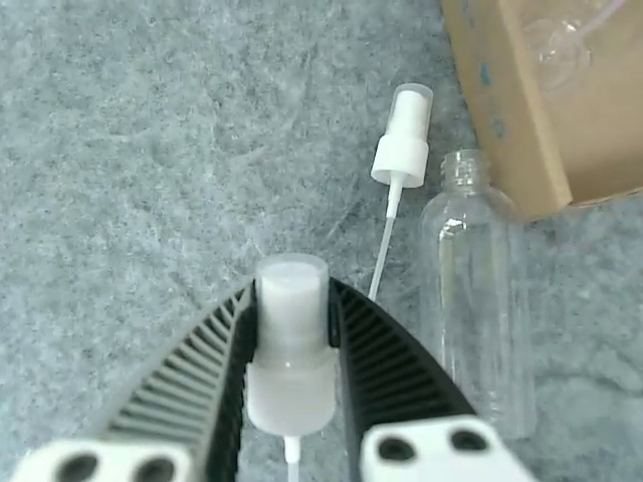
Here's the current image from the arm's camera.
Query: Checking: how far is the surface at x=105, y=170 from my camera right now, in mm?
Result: Its depth is about 215 mm.
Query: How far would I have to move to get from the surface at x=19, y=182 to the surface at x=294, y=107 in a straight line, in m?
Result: It comes to 0.135 m.
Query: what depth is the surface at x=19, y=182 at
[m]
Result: Close to 0.215 m.
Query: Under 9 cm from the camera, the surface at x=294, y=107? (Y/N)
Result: N
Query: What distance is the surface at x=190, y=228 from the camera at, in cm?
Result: That's 20.9 cm.
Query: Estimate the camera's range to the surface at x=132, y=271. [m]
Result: It's roughly 0.207 m from the lens.
